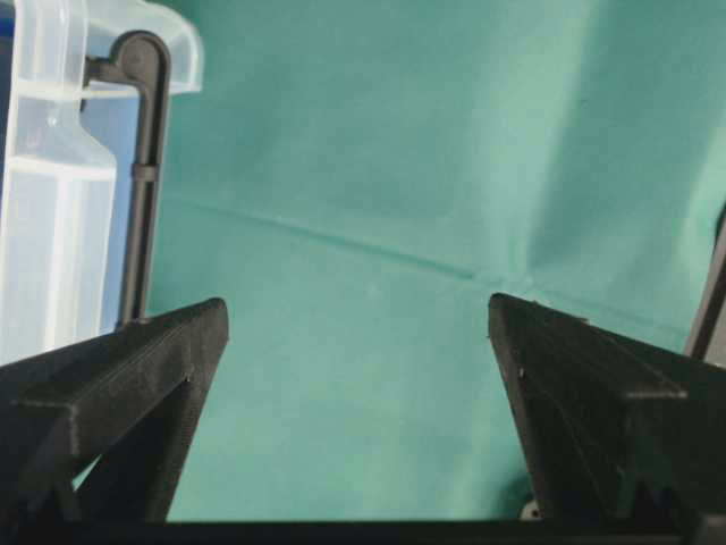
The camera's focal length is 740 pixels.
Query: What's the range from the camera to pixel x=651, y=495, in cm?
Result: 9.1 cm
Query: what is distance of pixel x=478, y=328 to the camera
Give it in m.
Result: 0.371 m
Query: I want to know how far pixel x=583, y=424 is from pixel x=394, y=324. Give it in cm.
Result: 26.1 cm
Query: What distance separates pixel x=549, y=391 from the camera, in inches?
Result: 5.0 in
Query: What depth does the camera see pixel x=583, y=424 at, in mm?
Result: 112 mm
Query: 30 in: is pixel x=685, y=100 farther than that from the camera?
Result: nope
